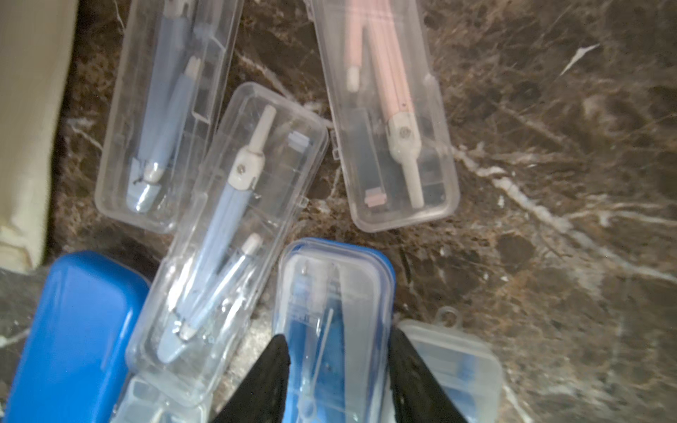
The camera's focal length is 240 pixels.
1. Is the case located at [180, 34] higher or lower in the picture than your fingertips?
higher
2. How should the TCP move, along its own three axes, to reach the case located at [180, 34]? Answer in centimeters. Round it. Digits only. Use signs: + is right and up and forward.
(-8, 11, 7)
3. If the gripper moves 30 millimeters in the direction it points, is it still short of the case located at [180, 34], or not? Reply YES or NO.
YES
